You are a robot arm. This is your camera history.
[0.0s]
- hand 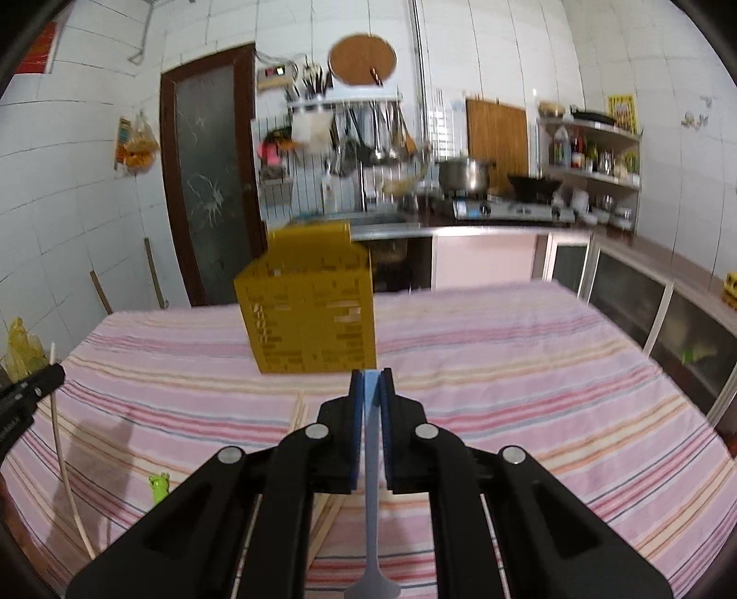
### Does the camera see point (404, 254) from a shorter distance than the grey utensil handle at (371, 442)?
No.

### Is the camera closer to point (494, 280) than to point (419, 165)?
Yes.

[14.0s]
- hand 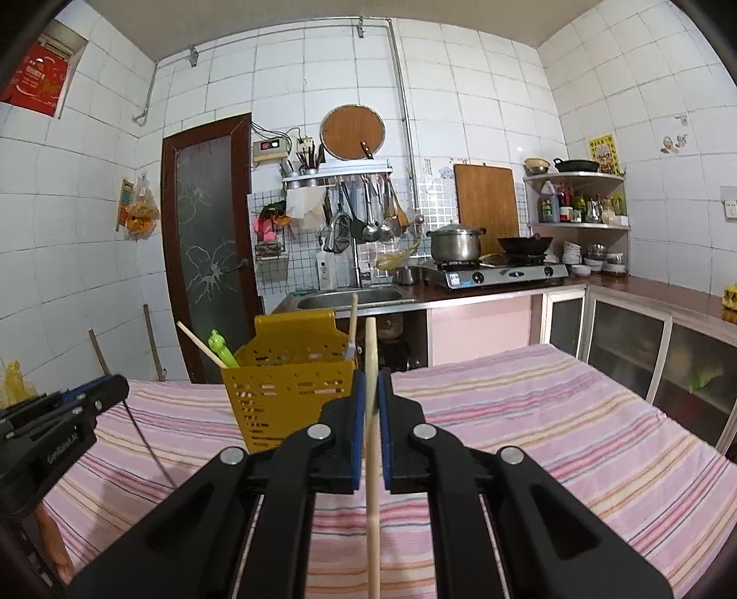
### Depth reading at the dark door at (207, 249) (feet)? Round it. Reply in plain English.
The camera is separated from the dark door at (207, 249) by 5 feet.

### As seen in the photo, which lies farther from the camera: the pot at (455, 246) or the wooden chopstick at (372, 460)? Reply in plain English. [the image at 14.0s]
In terms of distance to the camera, between the pot at (455, 246) and the wooden chopstick at (372, 460) the larger belongs to the pot.

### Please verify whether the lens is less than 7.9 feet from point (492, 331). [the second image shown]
Yes.

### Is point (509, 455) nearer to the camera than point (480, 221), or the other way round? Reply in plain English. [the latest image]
Depth-wise, of point (480, 221) and point (509, 455), the nearer is point (509, 455).

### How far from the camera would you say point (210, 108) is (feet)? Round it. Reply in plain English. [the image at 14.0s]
Relative to the camera, point (210, 108) sits at a depth of 4 feet.

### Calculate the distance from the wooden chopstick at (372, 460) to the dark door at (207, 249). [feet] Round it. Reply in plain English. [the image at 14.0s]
The wooden chopstick at (372, 460) and the dark door at (207, 249) sit about 6 feet from each other.

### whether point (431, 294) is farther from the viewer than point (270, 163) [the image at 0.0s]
No.

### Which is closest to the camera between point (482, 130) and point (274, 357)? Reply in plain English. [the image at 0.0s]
Between point (482, 130) and point (274, 357), the one more in the foreground is point (274, 357).

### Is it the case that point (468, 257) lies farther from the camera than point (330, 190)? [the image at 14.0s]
No.

